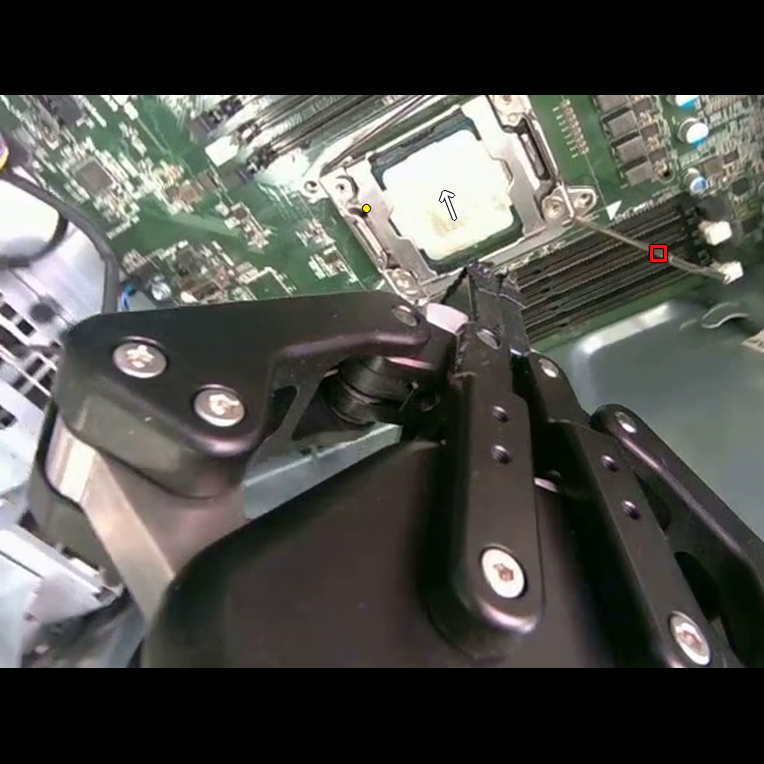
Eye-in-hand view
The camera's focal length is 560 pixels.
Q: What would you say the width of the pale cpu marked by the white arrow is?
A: 4.7 centimeters
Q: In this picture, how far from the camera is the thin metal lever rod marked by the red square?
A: 23.3 centimeters
